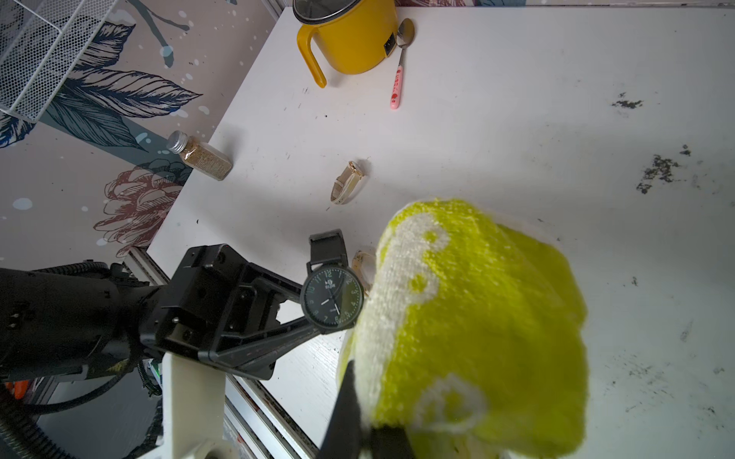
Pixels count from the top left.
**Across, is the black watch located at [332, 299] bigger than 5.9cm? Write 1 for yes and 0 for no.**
0

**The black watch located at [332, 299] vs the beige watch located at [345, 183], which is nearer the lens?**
the black watch

